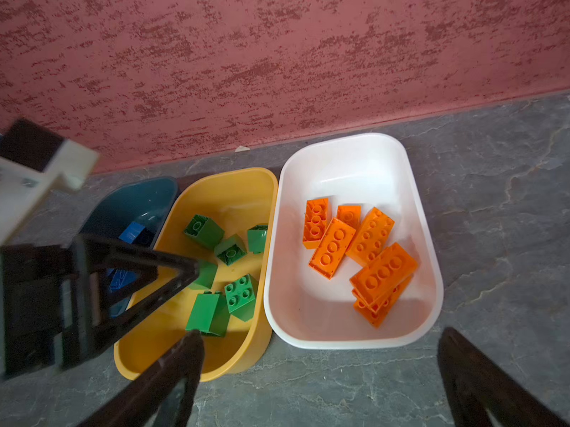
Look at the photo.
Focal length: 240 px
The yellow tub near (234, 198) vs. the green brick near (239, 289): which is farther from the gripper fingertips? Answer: The yellow tub.
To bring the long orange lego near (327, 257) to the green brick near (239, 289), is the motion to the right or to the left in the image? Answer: Left.
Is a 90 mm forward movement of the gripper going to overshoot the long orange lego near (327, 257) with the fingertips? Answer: No.
